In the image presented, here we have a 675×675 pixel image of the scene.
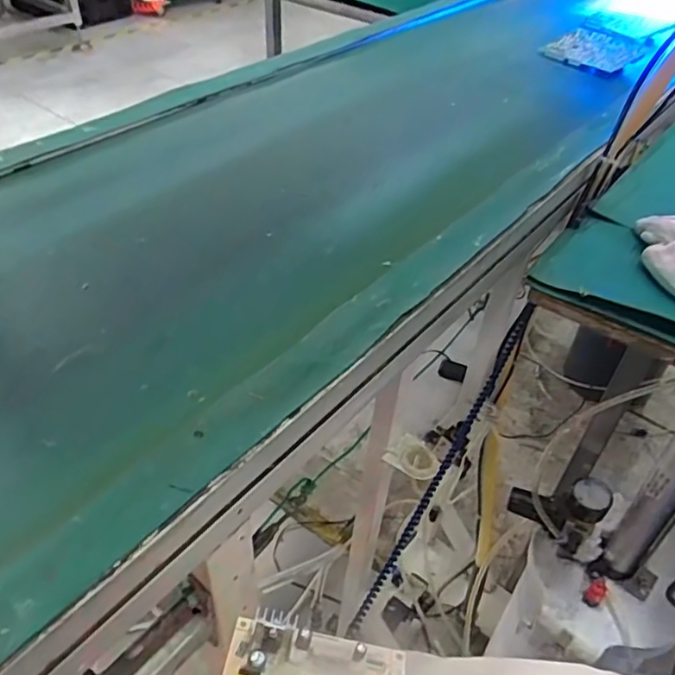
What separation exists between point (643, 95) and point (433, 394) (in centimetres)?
89.8

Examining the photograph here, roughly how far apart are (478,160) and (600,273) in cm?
22.1

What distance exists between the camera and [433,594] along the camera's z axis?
40.31 inches

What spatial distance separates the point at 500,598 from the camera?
1.042 metres

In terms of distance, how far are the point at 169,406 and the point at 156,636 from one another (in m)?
0.160

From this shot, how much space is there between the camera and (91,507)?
0.343 meters

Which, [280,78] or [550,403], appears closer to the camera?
[280,78]

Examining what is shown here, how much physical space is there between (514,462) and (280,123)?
3.086ft

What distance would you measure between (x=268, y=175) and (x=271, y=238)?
105mm

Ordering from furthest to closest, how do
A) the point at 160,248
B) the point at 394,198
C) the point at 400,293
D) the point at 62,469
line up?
the point at 394,198 → the point at 160,248 → the point at 400,293 → the point at 62,469

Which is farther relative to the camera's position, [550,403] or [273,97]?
[550,403]

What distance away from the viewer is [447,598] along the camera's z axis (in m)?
1.032

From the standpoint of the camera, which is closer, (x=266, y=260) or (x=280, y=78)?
(x=266, y=260)

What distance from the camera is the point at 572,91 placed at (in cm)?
86.6

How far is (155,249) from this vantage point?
544 millimetres

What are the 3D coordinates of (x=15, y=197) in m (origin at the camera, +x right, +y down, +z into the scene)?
(-0.319, -0.139, 0.604)

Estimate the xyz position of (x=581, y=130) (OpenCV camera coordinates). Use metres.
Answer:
(0.298, -0.253, 0.747)

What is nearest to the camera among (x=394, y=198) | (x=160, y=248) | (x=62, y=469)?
(x=62, y=469)

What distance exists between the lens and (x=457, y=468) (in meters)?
0.909

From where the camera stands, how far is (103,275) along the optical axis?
50.4cm

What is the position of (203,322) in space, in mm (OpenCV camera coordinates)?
(-103, -12, 470)

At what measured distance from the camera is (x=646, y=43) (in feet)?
3.377

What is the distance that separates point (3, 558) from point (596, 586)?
570 mm
